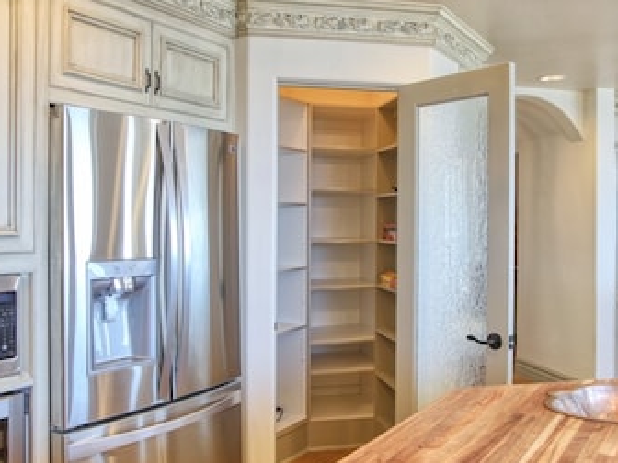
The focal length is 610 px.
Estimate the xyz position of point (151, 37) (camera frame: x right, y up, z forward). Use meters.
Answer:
(-0.61, 0.76, 2.35)

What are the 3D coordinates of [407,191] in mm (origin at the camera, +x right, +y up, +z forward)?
(461, 187, 2882)

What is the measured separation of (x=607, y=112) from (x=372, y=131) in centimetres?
215

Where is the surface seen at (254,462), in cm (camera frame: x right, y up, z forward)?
(-25, -105, 283)

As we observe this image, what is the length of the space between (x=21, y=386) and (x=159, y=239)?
0.66 meters

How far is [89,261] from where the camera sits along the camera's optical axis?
2024 mm

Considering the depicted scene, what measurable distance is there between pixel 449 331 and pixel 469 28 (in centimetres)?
157

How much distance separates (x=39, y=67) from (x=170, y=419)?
1335 mm

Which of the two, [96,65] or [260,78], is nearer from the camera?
[96,65]

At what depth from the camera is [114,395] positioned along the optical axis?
211 cm

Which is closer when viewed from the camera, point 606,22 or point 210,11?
point 210,11

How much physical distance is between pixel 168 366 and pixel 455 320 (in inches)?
52.7

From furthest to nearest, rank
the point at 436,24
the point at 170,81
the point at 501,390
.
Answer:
the point at 436,24, the point at 170,81, the point at 501,390

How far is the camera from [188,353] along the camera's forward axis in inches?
93.8

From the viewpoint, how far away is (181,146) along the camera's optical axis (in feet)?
7.65

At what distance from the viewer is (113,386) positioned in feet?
6.91

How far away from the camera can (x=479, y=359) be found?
8.88 ft

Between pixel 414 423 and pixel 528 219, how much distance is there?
4469 mm

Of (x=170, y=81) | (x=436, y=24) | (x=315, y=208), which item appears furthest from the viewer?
(x=315, y=208)

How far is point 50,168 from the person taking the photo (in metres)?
1.97

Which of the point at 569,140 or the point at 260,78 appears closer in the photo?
the point at 260,78

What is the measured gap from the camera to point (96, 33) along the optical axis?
7.05ft
